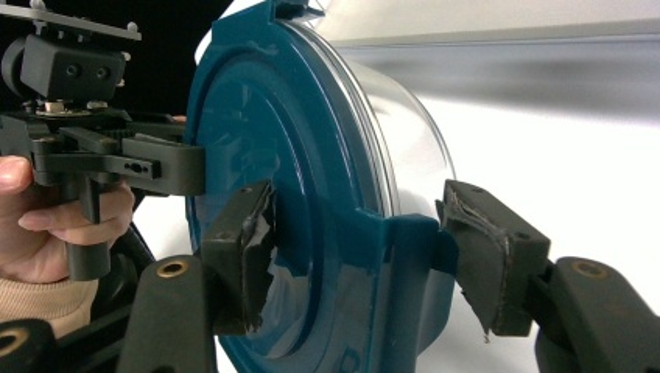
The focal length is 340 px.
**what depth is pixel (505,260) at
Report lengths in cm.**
6.6

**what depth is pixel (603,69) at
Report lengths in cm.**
17.7

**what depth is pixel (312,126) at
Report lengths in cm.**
8.4

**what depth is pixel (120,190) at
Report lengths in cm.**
23.0

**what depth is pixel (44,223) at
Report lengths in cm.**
20.4

